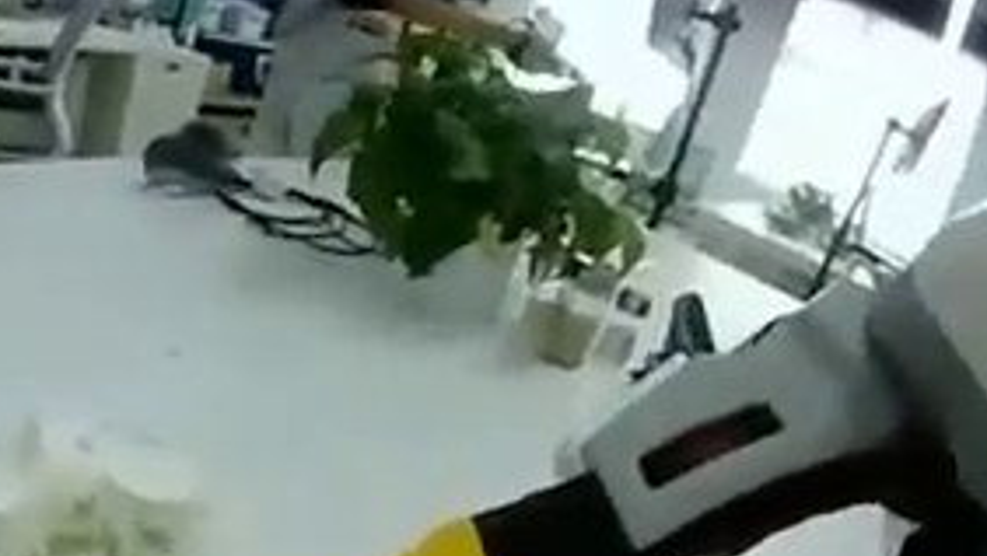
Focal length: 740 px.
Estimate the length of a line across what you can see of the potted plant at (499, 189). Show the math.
Actual size ≈ 38.1 cm
Opposite edges: (340, 109), (637, 258)
Size in the image = √((637 − 340)² + (258 − 109)²) = 332 px
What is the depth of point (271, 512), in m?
0.455
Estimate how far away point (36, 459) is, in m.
0.324
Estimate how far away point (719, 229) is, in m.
3.539
